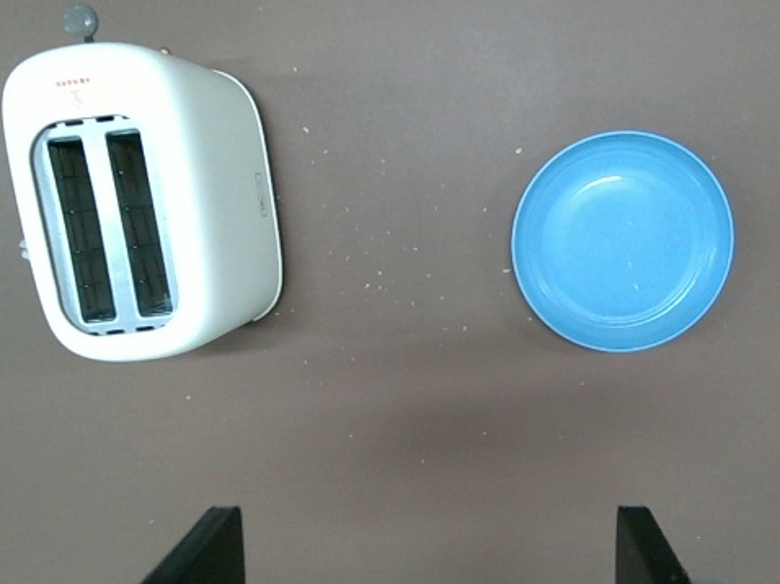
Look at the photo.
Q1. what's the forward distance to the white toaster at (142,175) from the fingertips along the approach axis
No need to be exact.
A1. 0.31 meters

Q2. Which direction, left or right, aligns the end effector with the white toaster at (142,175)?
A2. left

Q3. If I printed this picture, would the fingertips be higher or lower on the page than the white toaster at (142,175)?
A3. lower

